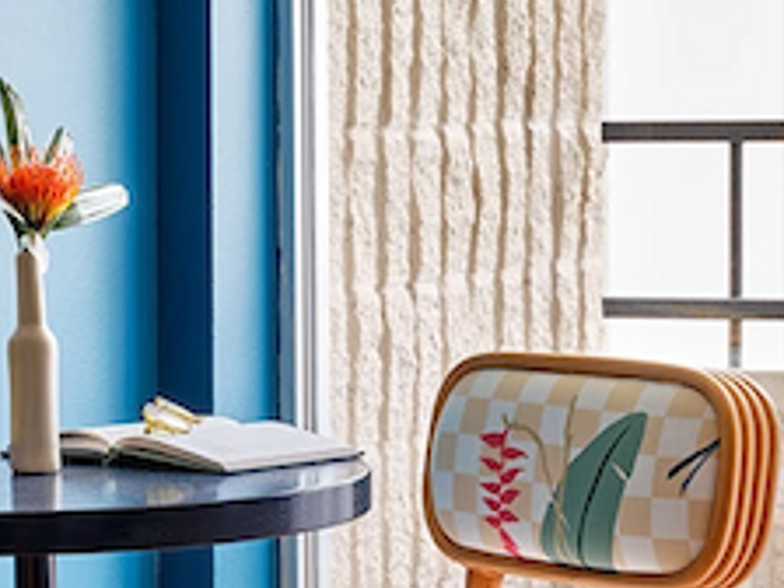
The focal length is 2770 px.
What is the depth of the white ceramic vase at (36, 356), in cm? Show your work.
Opposite edges: (31, 237), (35, 475)
True size ≈ 24.8 cm
Size in pixels = √((35 − 31)² + (475 − 237)²) = 238 px
Depth = focal length × true size / size in pixels = 2770 × 24.8 / 238 = 288.6 cm
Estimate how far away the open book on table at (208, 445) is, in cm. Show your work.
Opposite edges: (59, 451), (356, 451)
True size ≈ 31.6 cm
Size in pixels = 356 − 59 = 297 px
Depth = focal length × true size / size in pixels = 2770 × 31.6 / 297 = 294.7 cm
